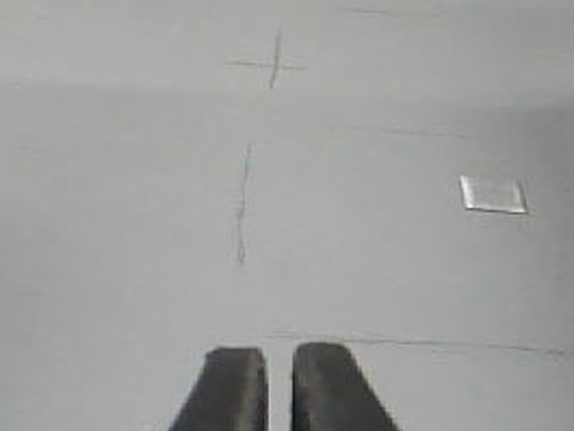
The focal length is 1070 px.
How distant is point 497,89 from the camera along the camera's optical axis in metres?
2.455

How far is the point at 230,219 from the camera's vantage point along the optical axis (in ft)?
6.285

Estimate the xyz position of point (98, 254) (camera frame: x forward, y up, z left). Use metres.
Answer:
(1.799, -0.065, 0.317)

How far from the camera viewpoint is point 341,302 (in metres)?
1.731

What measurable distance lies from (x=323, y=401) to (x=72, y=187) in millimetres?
1921

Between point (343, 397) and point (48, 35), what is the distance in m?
2.567

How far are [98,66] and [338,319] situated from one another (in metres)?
1.037

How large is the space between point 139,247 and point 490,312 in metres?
0.592

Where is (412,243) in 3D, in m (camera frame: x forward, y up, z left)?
(1.890, -0.049, -0.219)

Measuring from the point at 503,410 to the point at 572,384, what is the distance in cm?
13.0

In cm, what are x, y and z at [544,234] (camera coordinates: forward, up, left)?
(193.7, -3.4, -46.0)

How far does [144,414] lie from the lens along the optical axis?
1484 mm

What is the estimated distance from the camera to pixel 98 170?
204.1 cm

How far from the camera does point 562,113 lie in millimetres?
2376

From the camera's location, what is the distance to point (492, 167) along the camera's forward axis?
2.144m

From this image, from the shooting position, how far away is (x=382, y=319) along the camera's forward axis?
1699 millimetres

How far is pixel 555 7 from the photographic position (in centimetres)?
294.9
